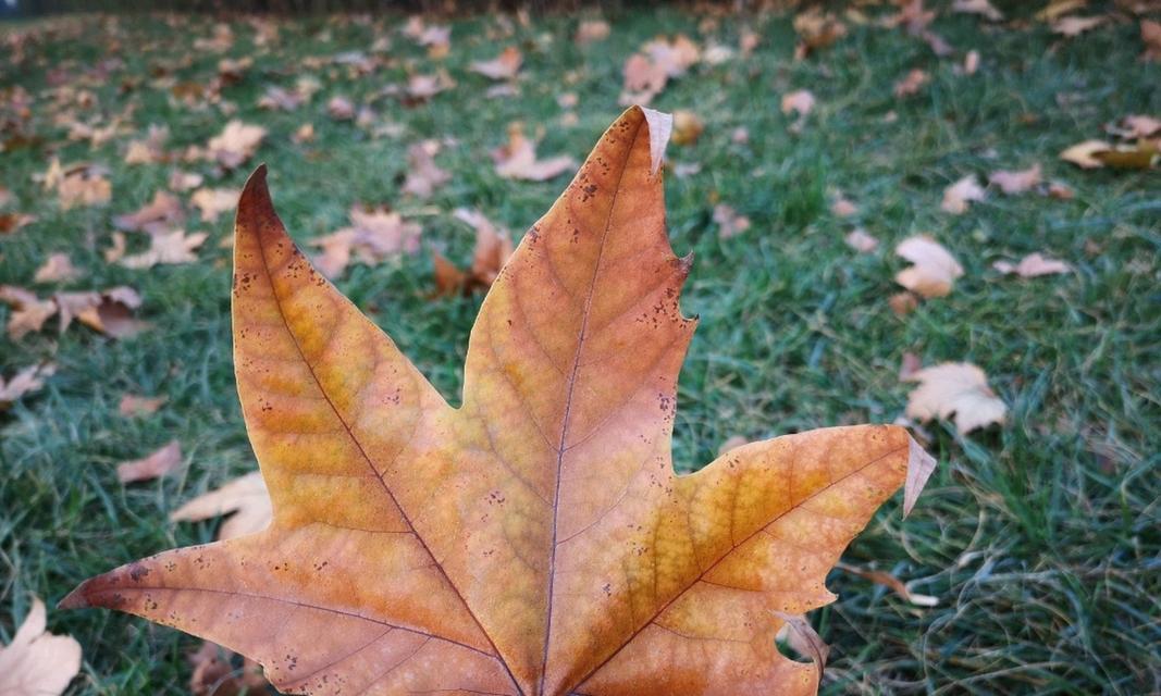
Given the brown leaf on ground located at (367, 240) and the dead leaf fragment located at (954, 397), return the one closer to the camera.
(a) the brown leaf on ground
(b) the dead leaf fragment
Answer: b
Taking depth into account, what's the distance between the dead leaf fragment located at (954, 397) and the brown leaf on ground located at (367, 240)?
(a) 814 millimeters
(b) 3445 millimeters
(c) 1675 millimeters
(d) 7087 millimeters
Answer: a
